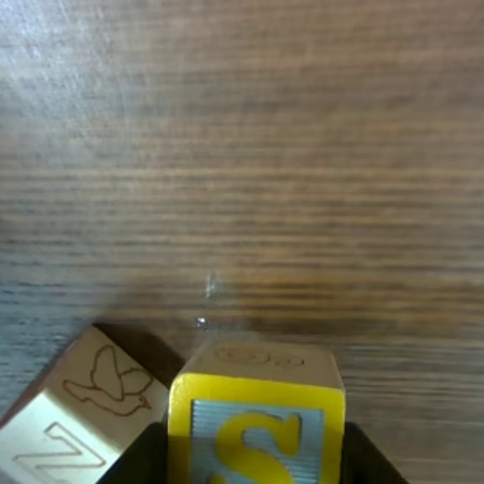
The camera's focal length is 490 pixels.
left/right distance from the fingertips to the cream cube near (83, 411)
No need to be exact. 0.04 metres to the left.
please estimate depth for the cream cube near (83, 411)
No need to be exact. Approximately 0.11 metres.
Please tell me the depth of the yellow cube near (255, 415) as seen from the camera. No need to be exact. Around 0.08 metres.
